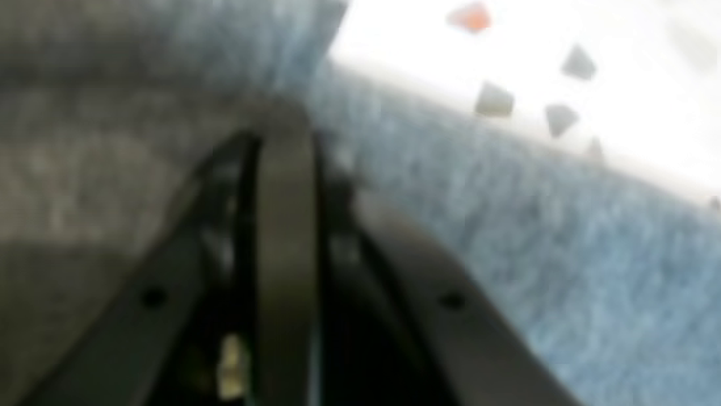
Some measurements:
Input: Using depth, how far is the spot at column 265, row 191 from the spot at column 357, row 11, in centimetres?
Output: 4.4 centimetres
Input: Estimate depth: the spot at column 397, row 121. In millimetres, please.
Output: 129 millimetres
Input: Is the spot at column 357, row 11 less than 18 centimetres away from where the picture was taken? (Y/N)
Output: Y
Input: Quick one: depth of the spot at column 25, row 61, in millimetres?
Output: 102 millimetres
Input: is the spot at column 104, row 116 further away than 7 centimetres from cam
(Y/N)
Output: Y
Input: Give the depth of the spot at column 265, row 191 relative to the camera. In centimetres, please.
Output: 9.8 centimetres
